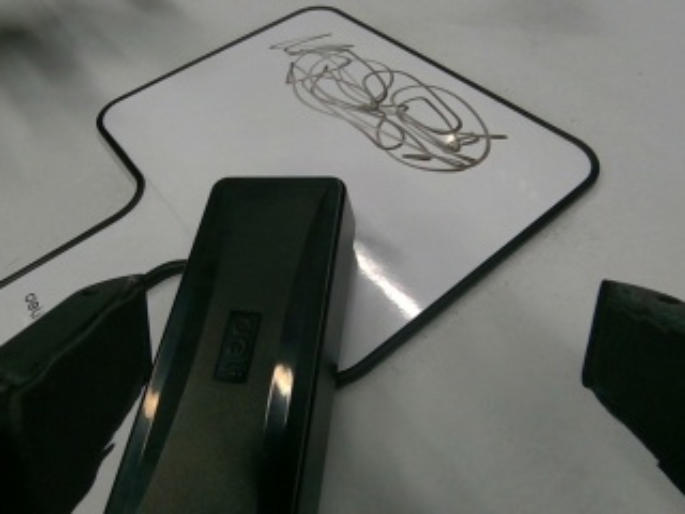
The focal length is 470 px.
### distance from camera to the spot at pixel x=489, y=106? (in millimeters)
~226 mm.

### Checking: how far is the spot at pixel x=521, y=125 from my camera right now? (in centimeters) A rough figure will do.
~22 cm.

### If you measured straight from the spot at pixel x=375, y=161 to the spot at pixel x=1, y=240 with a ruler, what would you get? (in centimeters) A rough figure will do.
~17 cm.

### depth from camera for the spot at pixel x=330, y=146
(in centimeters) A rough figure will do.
~22 cm.

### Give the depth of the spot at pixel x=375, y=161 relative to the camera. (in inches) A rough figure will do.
~8 in.

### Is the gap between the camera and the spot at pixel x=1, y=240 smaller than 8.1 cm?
No.

